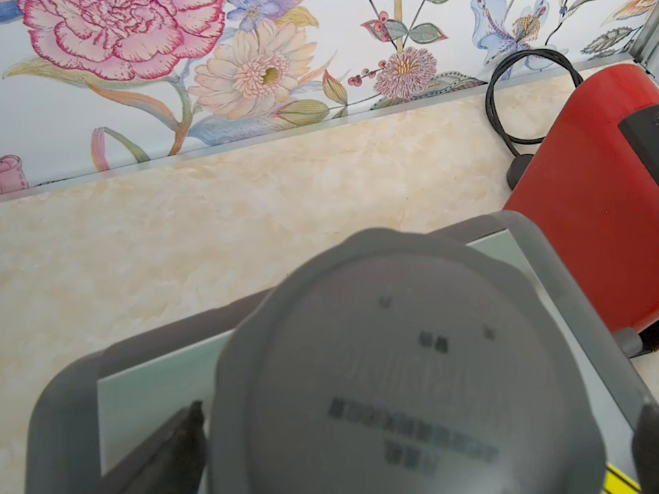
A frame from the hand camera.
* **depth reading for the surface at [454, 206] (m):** 0.482
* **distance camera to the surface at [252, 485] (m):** 0.076
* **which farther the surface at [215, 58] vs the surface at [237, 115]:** surface at [237, 115]
